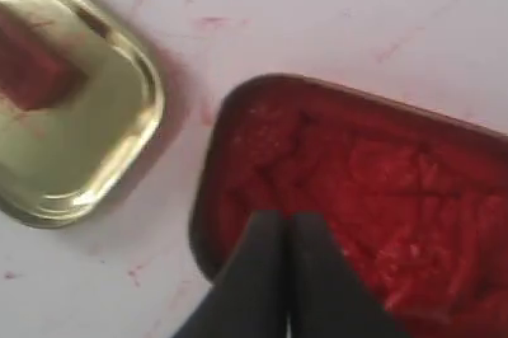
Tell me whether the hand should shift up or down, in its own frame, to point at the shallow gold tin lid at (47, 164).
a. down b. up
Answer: a. down
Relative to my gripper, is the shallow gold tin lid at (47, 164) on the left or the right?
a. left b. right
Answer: a. left
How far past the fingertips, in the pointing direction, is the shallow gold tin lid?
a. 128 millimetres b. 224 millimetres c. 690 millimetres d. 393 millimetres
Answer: a. 128 millimetres
